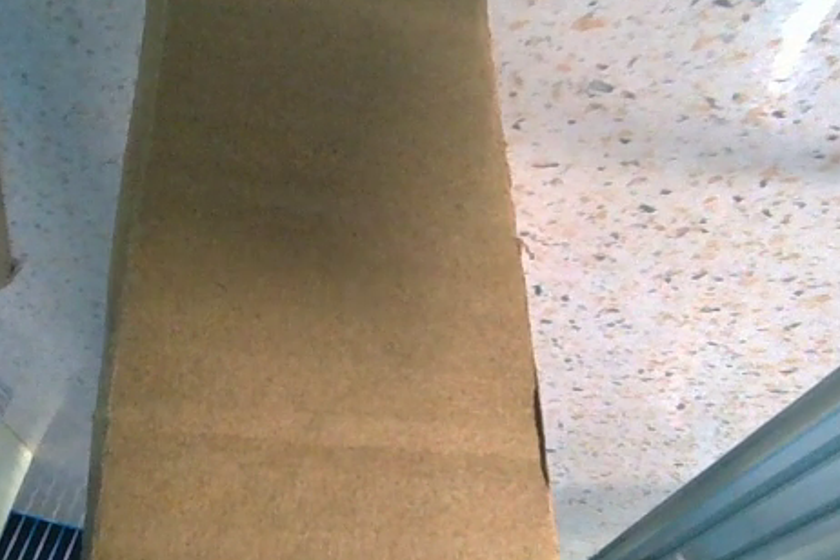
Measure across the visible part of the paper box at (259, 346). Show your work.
Physical size ~ 4.8 cm
Edges: (108, 346), (531, 346)
Size in pixels = 531 - 108 = 423 px
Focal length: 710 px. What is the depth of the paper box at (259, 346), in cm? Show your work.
Distance = focal length * physical size / size in pixels = 710 * 4.8 / 423 = 8.1 cm
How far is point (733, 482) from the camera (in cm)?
30.8
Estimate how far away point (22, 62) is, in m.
0.20
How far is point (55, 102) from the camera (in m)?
0.21
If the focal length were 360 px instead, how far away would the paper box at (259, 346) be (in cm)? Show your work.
Distance = focal length * physical size / size in pixels = 360 * 4.8 / 423 = 4.1 cm
